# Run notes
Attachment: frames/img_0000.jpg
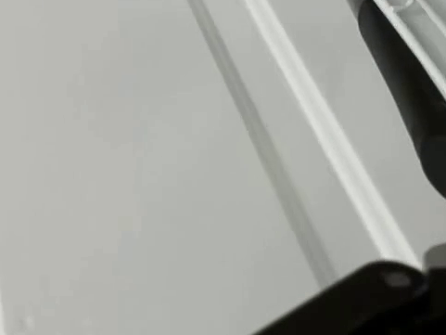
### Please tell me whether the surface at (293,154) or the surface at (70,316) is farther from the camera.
The surface at (293,154).

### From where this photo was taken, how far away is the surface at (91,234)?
0.337 meters.

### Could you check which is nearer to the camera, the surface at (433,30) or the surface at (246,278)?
The surface at (246,278).

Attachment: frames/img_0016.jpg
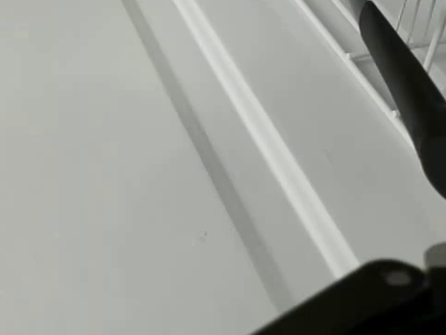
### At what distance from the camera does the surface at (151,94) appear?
0.436 meters.

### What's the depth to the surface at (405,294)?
0.113 meters.

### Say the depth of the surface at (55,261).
0.344 meters.

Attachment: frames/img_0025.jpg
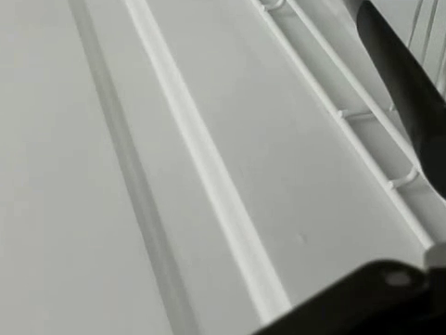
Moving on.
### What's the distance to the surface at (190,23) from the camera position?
0.472 meters.

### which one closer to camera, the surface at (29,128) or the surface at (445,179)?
The surface at (445,179).

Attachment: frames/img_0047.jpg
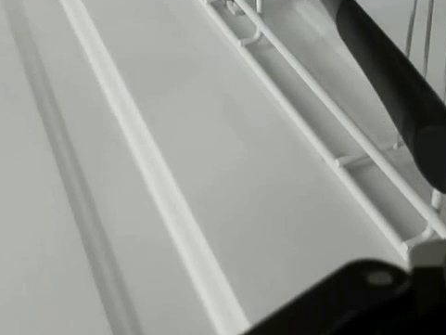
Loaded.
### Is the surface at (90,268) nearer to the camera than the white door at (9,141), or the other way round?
The surface at (90,268).

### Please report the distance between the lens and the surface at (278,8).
0.470 meters.

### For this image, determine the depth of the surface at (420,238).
0.286 meters.

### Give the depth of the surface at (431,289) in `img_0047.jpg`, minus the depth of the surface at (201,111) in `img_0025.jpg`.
-0.275 meters.

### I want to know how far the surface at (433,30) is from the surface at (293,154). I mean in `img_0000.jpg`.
0.140 meters.

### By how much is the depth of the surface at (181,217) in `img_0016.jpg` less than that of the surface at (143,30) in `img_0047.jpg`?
0.098 meters.

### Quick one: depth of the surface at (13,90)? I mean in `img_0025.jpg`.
0.413 meters.

